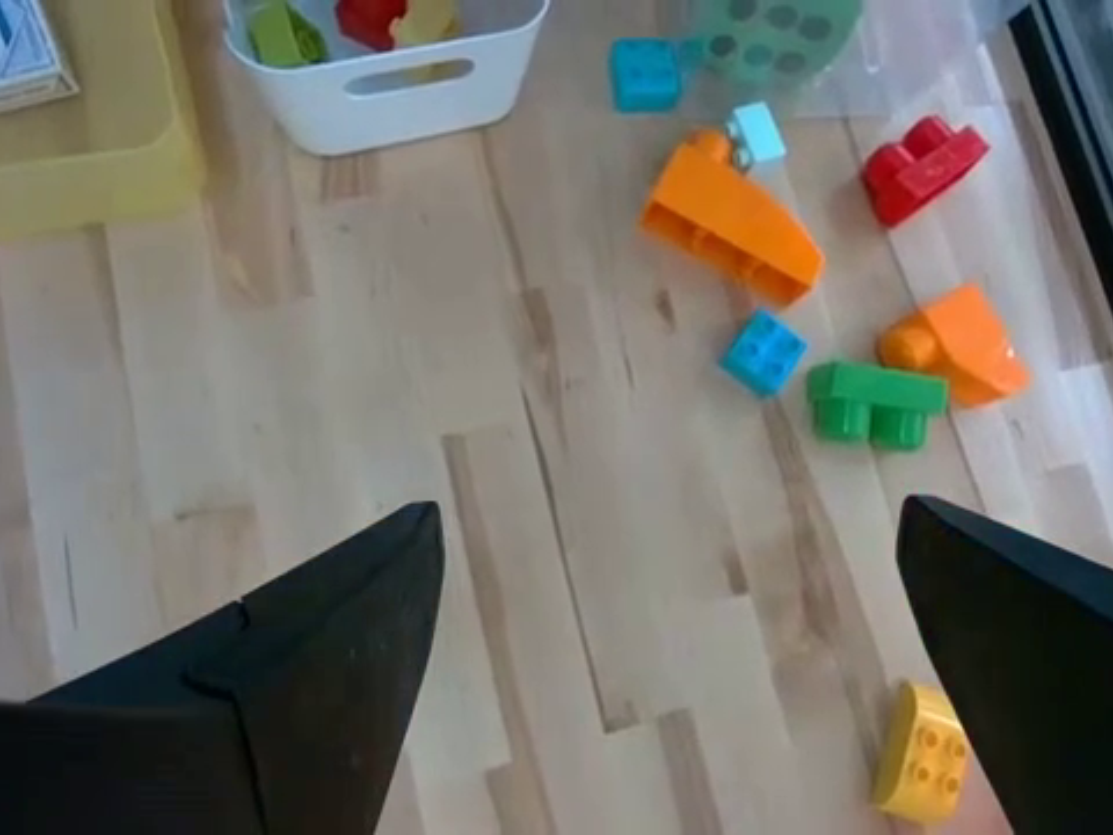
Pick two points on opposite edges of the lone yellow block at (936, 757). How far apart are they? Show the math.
True size ≈ 3.8 cm
Endpoints: (884, 745), (965, 764)
Apparent size = √((965 - 884)² + (764 - 745)²) = 83 px
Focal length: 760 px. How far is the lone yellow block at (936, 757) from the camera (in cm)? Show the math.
Distance = focal length · true size / apparent size = 760 · 3.8 / 83 = 34.8 cm
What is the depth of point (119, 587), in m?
0.326
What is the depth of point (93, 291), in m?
0.348
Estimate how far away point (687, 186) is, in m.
0.382
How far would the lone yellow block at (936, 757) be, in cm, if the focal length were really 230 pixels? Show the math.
Distance = focal length · true size / apparent size = 230 · 3.8 / 83 = 10.5 cm
